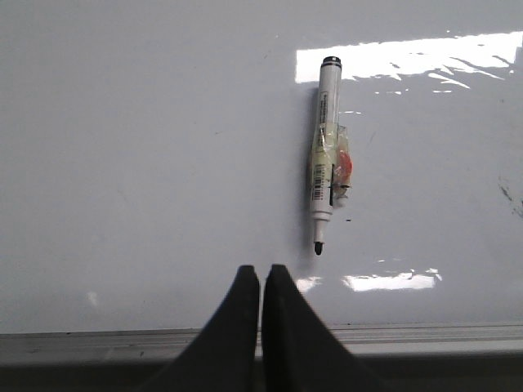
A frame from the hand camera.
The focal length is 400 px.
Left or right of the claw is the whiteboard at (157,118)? left
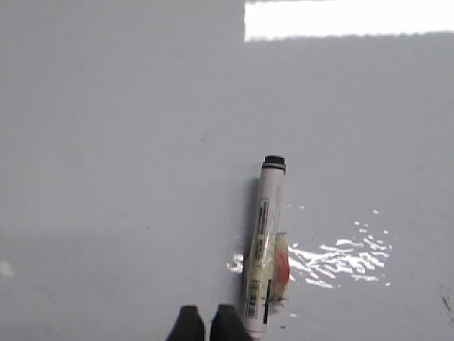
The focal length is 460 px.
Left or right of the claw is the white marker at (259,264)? right
